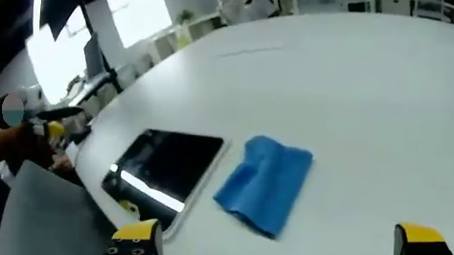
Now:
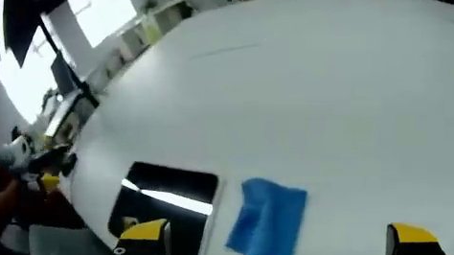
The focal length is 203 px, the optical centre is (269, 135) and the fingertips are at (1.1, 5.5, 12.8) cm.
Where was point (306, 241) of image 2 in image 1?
[304, 205]
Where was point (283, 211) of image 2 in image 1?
[284, 171]
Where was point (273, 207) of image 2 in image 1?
[273, 164]
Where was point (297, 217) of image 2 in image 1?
[298, 178]
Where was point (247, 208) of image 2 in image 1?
[245, 164]
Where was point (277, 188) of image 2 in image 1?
[281, 148]
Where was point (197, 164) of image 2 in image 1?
[206, 131]
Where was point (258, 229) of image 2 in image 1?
[252, 183]
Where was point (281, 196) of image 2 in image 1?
[284, 156]
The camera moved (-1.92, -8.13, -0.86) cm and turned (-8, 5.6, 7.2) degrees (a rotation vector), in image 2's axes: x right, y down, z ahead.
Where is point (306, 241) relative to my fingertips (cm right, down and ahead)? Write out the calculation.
Match in image 1: (304, 205)
Lens distortion: too large to triangulate
Estimated depth ~ 20.3 cm
Right of the camera ~ 4.1 cm
Down from the camera ~ 11.9 cm
From the fingertips = (right, down, depth) - fingertips = (4.1, 11.9, 20.3) - (1.1, 5.5, 12.8) = (3.0, 6.4, 7.5) cm
Between the fingers? no
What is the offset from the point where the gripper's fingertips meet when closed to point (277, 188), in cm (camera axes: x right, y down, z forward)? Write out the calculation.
Match in image 1: (281, 148)
Lens distortion: small
Corrected for the turn = (281, 148) rotated by (8, -5.6, -7.2) degrees = (261, 119)
Shift in y = 119 - 188 = -69 px
Pixels from centre = 119 - 135 = -16 px
Depth = (focal length * move down - pixels from centre * move ahead) / shift = (203 * (-8.13) - (-16) * (-0.86)) / (-69) = (-1650.39 - 13.76) / (-69) = -1664.15 / (-69) = 24.1 cm
Right of the camera ~ 0.9 cm
Down from the camera ~ 6.5 cm
From the fingertips = (right, down, depth) - fingertips = (0.9, 6.5, 24.1) - (1.1, 5.5, 12.8) = (-0.2, 1.0, 11.3) cm
Between the fingers? no
